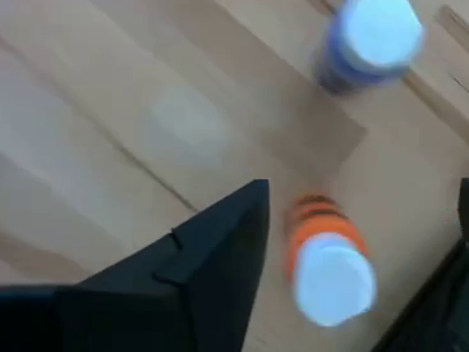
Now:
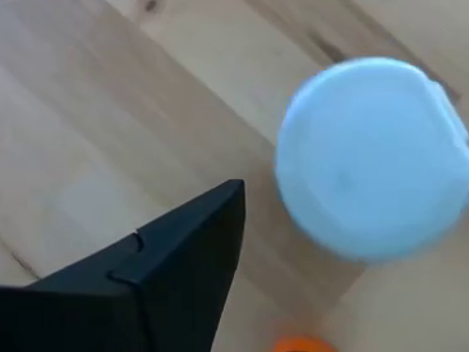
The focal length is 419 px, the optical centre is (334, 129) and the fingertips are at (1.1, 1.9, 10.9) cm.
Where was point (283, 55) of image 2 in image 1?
[299, 9]
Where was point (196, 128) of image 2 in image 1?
[243, 58]
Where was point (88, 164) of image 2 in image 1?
[172, 85]
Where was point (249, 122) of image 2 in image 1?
[278, 53]
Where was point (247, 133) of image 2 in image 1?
[276, 61]
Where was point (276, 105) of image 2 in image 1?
[295, 41]
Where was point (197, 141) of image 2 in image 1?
[245, 66]
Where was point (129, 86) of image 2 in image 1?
[197, 29]
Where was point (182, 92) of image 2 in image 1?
[233, 34]
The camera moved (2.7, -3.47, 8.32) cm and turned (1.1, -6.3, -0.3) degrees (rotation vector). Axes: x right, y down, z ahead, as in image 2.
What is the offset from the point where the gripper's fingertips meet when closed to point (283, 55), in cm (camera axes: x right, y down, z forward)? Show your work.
Match in image 1: (299, 9)
Lens distortion: small
Corrected for the turn = (299, 9) rotated by (-1.1, 6.3, 0.3) degrees = (346, 18)
Shift in x = 346 − 283 = 63 px
Pixels from centre = 346 − 334 = 12 px
Depth = (focal length × move right − pixels from centre × move ahead) / shift = (419 × 2.7 − 12 × 8.32) / 63 = (1131.3 − 99.84) / 63 = 1031.46 / 63 = 16.4 cm
Right of the camera = (x − centre x) × depth / focal length = (283 − 334) × 16.4 / 419 = -2.0 cm
Down from the camera = (y − centre y) × depth / focal length = (55 − 129) × 16.4 / 419 = -2.9 cm
From the fingertips = (right, down, depth) − fingertips = (-2.0, -2.9, 16.4) − (1.1, 1.9, 10.9) = (-3.1, -4.8, 5.5) cm
Between the fingers? no
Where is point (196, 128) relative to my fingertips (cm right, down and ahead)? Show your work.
Match in image 1: (243, 58)
Lens distortion: small
Corrected for the turn = (243, 58) rotated by (-1.1, 6.3, 0.3) degrees = (291, 67)
Shift in x = 291 − 196 = 95 px
Pixels from centre = 291 − 334 = -43 px
Depth = (focal length × move right − pixels from centre × move ahead) / shift = (419 × 2.7 − (-43) × 8.32) / 95 = (1131.3 − (-357.76)) / 95 = 1489.06 / 95 = 15.7 cm
Right of the camera = (x − centre x) × depth / focal length = (196 − 334) × 15.7 / 419 = -5.2 cm
Down from the camera = (y − centre y) × depth / focal length = (128 − 129) × 15.7 / 419 = 0.0 cm
From the fingertips = (right, down, depth) − fingertips = (-5.2, 0.0, 15.7) − (1.1, 1.9, 10.9) = (-6.3, -1.9, 4.8) cm
Between the fingers? no
